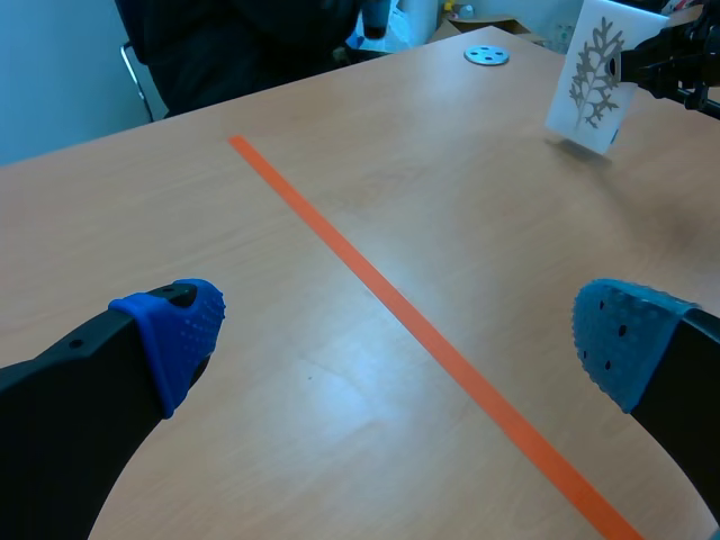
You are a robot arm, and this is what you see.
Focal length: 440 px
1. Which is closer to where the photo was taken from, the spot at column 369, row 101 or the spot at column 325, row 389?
The spot at column 325, row 389
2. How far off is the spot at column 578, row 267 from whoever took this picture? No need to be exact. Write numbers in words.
Four hundred eight millimetres
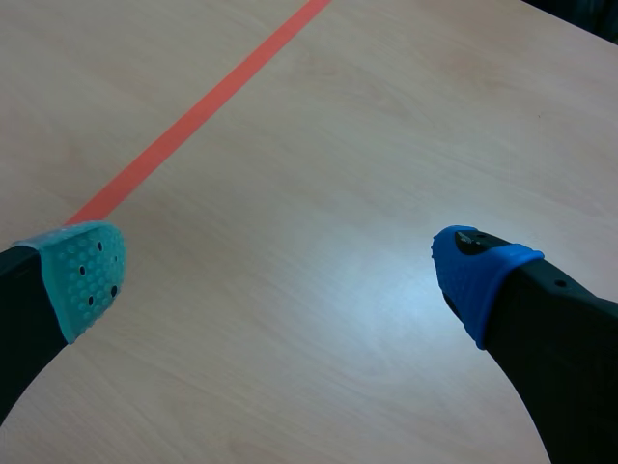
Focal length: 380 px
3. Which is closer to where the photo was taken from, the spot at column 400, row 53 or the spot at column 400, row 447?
The spot at column 400, row 447
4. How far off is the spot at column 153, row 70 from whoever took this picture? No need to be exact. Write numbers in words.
Three hundred sixty-seven millimetres
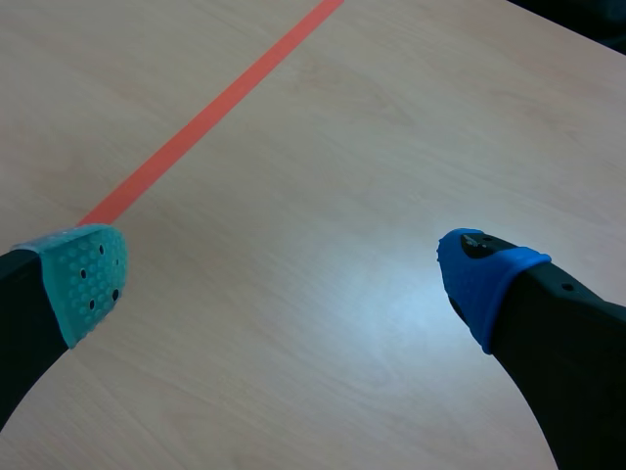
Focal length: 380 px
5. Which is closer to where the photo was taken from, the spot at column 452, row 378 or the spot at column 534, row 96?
The spot at column 452, row 378
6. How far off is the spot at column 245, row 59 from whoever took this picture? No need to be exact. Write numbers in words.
Three hundred ninety-nine millimetres
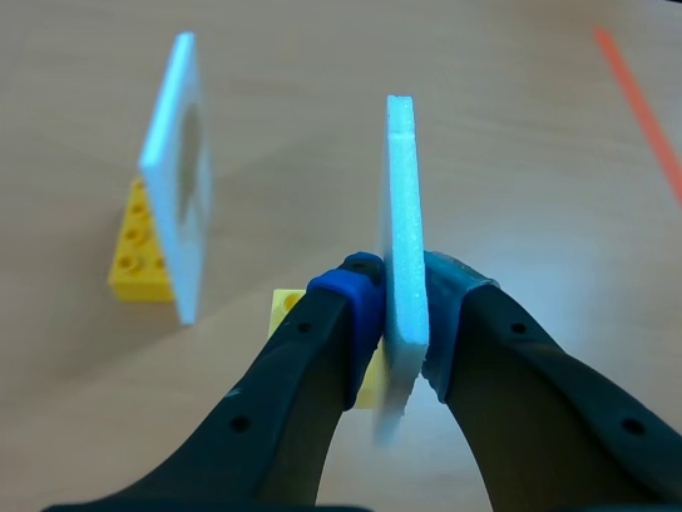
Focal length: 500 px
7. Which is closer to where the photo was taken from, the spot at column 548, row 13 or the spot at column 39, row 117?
The spot at column 39, row 117
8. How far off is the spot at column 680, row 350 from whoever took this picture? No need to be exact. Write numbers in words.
Two hundred sixty-five millimetres
